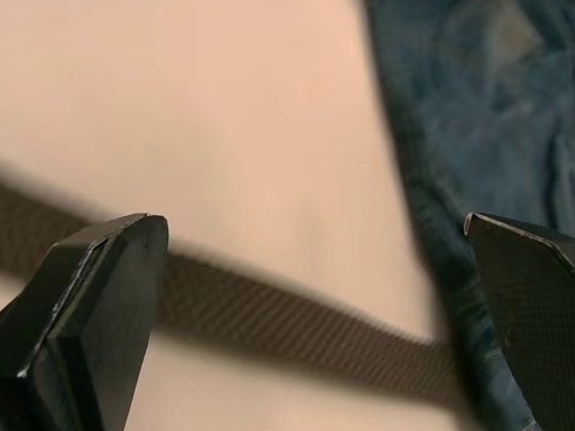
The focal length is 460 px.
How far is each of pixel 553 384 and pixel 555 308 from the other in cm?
1.2

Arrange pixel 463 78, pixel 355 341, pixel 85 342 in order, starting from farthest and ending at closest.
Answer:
pixel 463 78 → pixel 355 341 → pixel 85 342

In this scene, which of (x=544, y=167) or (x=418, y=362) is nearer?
(x=418, y=362)

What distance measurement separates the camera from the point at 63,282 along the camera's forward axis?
0.213 feet

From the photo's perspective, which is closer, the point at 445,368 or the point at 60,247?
the point at 60,247

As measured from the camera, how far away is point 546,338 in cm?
7.3

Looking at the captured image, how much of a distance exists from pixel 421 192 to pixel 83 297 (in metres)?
0.202

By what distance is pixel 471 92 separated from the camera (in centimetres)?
30.1

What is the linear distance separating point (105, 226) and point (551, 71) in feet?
1.362

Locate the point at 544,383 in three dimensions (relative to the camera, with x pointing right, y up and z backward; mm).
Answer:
(41, -27, -74)

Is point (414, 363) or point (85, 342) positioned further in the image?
point (414, 363)

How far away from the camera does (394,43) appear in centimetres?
27.2

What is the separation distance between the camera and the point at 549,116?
0.357m

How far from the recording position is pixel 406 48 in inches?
10.89

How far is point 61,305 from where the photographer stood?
2.43 inches

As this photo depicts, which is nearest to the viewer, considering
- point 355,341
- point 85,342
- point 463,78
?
point 85,342

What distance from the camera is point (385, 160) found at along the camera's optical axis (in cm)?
23.8

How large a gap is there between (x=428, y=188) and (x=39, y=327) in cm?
21.1

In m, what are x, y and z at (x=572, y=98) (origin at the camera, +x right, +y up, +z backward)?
(0.244, 0.100, -0.390)

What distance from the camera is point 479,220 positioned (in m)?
0.097

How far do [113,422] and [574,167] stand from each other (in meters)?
0.374

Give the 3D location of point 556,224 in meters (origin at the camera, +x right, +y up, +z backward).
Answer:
(0.174, -0.006, -0.296)

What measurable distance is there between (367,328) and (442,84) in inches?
6.65
